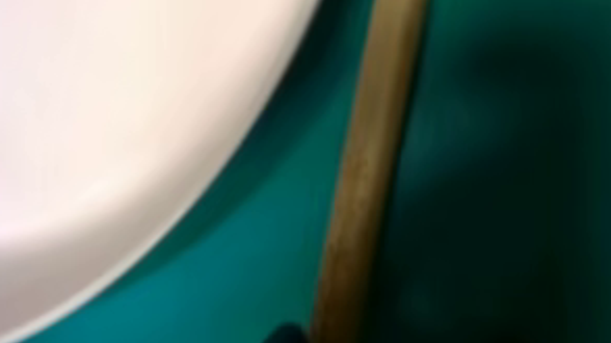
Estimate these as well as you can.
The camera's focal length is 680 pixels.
Give me the range from the camera to the point at <165, 267>.
Options: 18.8 centimetres | 11.8 centimetres | 7.4 centimetres
11.8 centimetres
Camera distance of the point at <445, 36>?
Options: 17.3 centimetres | 5.3 centimetres | 9.6 centimetres
9.6 centimetres
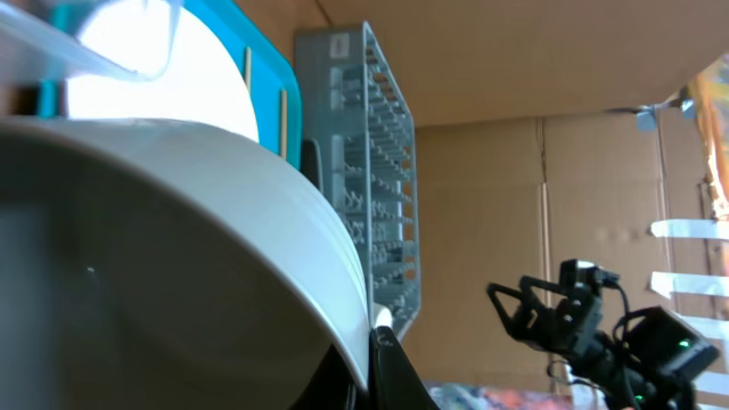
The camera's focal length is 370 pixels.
Give me the range from the camera to the point at <693, 41>.
Options: 29.7 centimetres | 70.3 centimetres | 45.7 centimetres | 108.1 centimetres
70.3 centimetres
Camera distance of the point at <519, 214>?
Options: 108.5 centimetres | 55.9 centimetres | 210.7 centimetres
108.5 centimetres
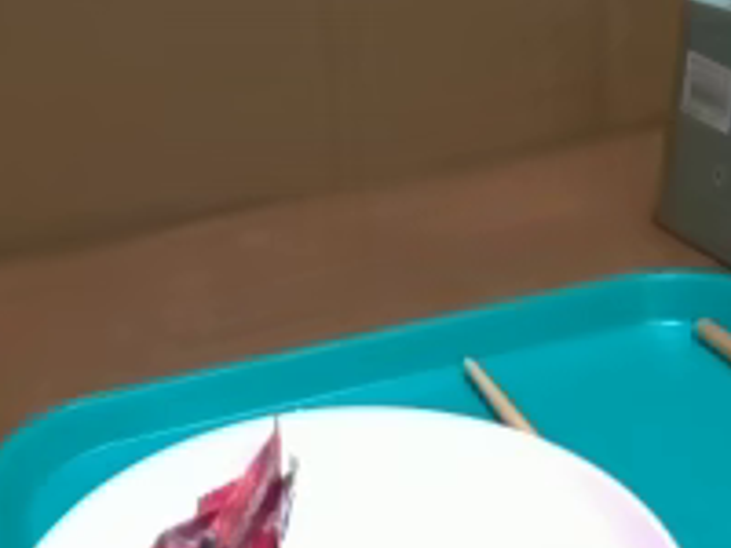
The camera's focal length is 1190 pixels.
Give me the range from the camera to the point at <403, 1>.
Options: 60.8 centimetres | 39.7 centimetres
60.8 centimetres
Camera distance of the point at <341, 151>?
Options: 131.1 centimetres | 30.5 centimetres | 14.7 centimetres | 63.3 centimetres
63.3 centimetres
